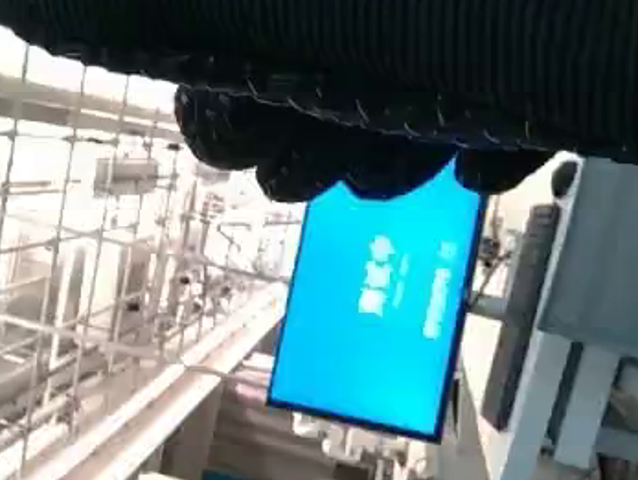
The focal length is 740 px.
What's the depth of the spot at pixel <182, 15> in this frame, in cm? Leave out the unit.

6.9

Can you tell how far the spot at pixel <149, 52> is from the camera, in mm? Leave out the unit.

72

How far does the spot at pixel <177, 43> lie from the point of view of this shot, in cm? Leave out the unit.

7.0

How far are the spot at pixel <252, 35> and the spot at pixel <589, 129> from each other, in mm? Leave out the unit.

30

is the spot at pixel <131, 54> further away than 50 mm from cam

Yes.

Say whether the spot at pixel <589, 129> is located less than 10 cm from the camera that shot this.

Yes.

